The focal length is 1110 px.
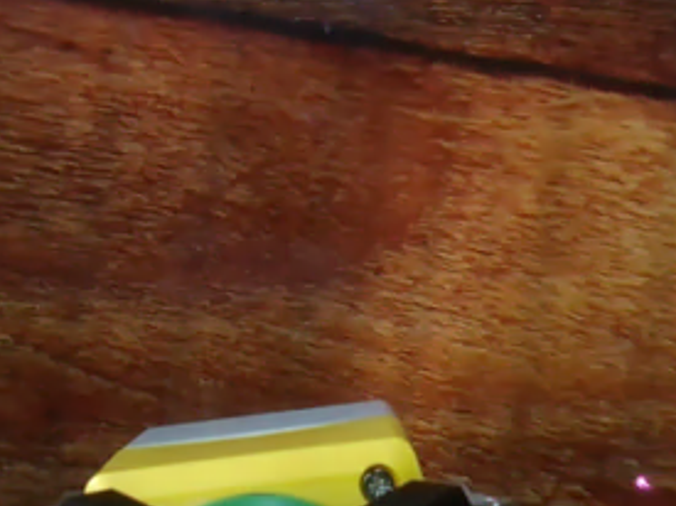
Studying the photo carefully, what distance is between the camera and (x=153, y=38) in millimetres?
389

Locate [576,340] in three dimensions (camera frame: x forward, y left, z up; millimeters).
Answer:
(390, -82, -30)

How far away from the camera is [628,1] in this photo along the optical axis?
38.8 cm

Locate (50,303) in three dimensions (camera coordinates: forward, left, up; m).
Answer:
(0.390, 0.102, -0.018)

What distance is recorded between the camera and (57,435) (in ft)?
1.278

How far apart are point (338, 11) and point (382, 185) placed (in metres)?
0.064

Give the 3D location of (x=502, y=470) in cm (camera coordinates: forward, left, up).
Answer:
(38.9, -5.6, -7.4)

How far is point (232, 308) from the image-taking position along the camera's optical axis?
15.33 inches

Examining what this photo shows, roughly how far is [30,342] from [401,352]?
0.429 feet

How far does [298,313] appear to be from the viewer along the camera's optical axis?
389 mm

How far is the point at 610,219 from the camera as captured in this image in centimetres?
38.9

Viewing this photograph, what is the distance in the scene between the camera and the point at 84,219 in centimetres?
38.9

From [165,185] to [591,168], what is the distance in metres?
0.149

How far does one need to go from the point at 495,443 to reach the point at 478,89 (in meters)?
0.123

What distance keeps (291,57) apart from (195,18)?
0.122 feet

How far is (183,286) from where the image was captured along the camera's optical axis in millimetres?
389

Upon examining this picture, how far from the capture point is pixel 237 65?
0.389 metres

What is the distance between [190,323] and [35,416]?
64 millimetres
